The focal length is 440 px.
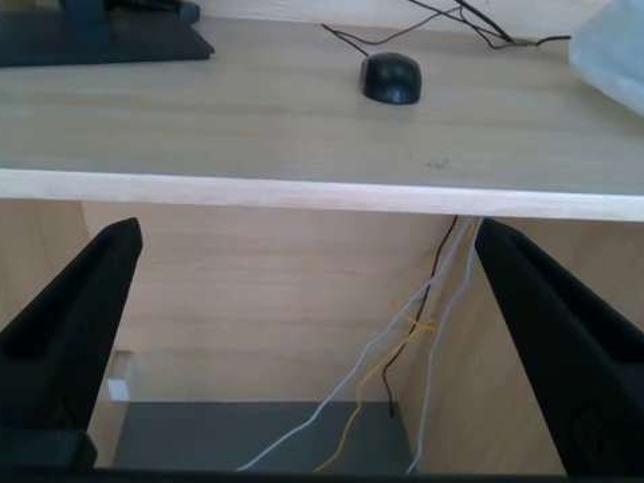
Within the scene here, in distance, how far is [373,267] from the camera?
2.841 ft

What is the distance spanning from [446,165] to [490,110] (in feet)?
0.451

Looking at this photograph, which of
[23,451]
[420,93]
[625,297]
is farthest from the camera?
[625,297]

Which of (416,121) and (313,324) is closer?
(416,121)

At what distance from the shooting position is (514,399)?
2.296 ft

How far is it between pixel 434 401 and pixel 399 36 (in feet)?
2.374

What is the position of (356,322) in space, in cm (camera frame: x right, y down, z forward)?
(6.9, 17.7, 95.3)

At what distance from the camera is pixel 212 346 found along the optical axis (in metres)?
0.950

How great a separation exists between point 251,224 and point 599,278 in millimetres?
511

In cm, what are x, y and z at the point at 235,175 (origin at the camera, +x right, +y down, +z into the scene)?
(-4.5, -3.4, 22.1)

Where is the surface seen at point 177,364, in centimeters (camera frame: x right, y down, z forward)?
(-33.5, 28.4, 97.1)

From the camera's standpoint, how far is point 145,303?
0.846m

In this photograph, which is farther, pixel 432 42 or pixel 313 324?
pixel 313 324

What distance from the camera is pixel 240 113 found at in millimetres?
311

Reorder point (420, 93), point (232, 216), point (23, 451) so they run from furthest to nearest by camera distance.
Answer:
1. point (232, 216)
2. point (420, 93)
3. point (23, 451)

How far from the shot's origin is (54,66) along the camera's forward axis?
14.14 inches

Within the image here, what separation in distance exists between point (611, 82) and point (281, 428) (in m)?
0.922

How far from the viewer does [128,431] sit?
3.189ft

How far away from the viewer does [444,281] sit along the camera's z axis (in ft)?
2.869

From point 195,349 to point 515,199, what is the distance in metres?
0.840

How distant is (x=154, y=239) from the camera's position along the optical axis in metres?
0.753

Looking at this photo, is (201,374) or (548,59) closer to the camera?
(548,59)

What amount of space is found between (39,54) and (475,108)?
0.375 meters
